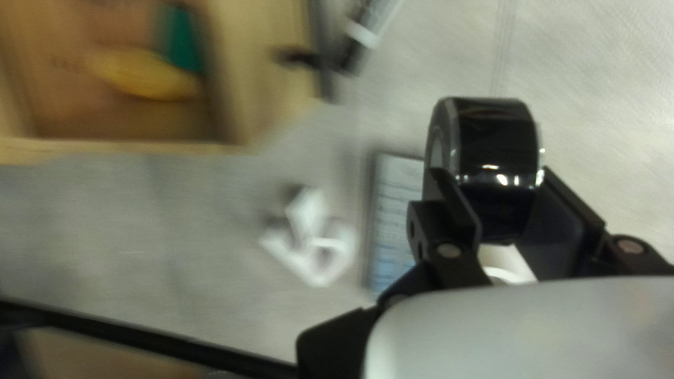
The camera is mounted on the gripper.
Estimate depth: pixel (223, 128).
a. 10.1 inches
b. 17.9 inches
a

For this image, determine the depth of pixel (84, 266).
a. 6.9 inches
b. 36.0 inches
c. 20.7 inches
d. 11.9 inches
c

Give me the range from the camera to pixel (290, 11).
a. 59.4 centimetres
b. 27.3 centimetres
b

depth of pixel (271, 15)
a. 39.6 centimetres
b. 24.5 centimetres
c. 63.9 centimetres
b

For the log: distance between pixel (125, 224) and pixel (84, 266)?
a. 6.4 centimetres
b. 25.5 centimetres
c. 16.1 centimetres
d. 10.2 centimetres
d

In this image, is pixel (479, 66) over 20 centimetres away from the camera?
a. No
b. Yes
b

